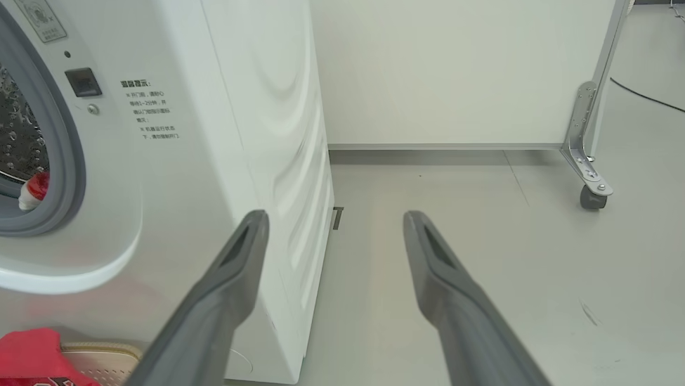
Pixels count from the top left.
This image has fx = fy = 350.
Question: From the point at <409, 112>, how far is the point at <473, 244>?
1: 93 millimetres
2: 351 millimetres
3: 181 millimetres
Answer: 2: 351 millimetres

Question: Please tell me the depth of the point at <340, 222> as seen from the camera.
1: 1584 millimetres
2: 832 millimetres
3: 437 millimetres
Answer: 2: 832 millimetres

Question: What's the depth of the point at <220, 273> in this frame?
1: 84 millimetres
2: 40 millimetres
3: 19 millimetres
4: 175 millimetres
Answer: 1: 84 millimetres

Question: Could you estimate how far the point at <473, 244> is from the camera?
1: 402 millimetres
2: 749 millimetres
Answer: 2: 749 millimetres

